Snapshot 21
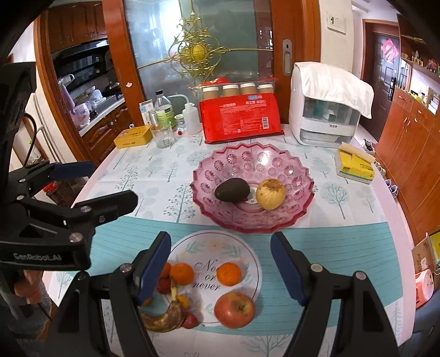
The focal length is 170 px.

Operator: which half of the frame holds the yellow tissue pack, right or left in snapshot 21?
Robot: Right.
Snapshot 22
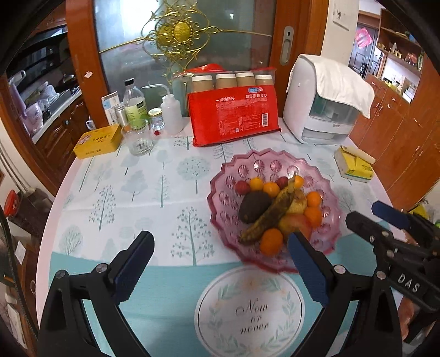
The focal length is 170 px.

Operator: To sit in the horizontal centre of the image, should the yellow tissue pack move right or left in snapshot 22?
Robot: Left.
